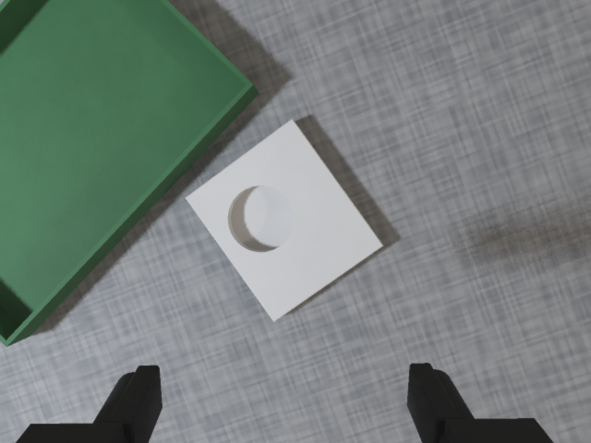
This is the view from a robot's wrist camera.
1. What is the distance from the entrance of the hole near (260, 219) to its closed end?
roughly 0.8 cm
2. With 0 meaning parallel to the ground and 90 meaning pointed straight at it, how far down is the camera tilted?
roughly 85 degrees
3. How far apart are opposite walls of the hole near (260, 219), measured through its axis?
roughly 3.4 cm
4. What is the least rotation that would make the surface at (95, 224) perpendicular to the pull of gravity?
roughly 0 degrees
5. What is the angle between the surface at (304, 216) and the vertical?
roughly 90 degrees
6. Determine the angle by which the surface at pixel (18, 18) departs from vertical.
roughly 0 degrees
